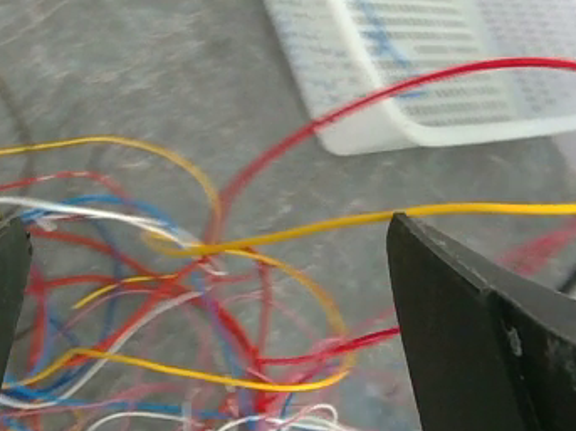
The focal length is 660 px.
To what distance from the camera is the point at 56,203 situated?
377 millimetres

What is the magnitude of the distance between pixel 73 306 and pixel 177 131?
0.472 feet

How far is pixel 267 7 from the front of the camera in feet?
1.781

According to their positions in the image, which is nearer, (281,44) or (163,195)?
(163,195)

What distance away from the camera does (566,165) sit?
0.708 m

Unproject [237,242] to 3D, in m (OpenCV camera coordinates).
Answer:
(-0.033, 0.017, 0.429)

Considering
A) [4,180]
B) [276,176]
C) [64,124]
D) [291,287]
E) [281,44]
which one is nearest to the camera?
[4,180]

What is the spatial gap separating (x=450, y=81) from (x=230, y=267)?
0.327 m

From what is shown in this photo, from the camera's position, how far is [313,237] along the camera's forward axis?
479 mm

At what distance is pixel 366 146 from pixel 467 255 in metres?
0.359

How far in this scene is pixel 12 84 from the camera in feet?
1.269

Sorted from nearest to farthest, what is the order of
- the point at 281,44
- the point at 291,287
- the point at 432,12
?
the point at 291,287 < the point at 281,44 < the point at 432,12

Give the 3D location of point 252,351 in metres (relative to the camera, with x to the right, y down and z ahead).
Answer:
(-0.023, 0.083, 0.416)

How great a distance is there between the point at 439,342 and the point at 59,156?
0.320 m

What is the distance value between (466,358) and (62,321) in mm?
290

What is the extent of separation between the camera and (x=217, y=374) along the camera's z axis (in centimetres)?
39.8

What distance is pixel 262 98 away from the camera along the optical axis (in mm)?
502

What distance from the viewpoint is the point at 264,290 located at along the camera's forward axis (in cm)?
44.0

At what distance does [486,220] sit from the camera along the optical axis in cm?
59.8

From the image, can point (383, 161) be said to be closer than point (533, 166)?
Yes

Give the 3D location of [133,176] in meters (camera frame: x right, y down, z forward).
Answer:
(-0.099, -0.025, 0.413)

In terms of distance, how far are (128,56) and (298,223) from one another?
0.554 ft

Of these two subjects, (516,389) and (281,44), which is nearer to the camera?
(516,389)
